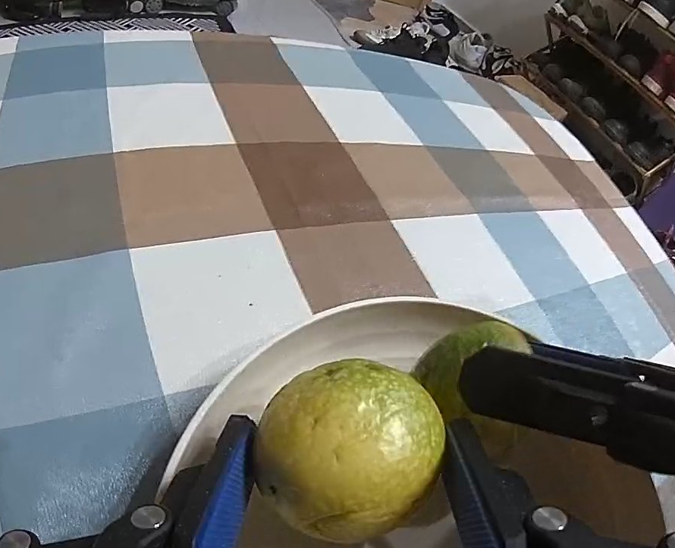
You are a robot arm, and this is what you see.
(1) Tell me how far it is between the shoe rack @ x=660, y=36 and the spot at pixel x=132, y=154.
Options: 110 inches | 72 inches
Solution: 72 inches
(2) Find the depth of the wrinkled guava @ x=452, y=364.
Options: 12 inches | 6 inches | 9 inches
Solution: 6 inches
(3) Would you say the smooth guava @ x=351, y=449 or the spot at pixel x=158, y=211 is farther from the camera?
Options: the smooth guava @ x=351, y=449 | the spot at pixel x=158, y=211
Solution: the spot at pixel x=158, y=211
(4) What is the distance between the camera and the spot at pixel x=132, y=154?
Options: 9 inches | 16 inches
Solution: 9 inches
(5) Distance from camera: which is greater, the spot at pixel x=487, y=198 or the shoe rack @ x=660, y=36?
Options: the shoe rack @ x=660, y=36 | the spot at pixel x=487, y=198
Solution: the shoe rack @ x=660, y=36
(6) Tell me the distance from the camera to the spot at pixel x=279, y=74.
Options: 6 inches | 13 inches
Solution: 13 inches
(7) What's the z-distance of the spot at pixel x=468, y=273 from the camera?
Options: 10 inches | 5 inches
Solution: 10 inches
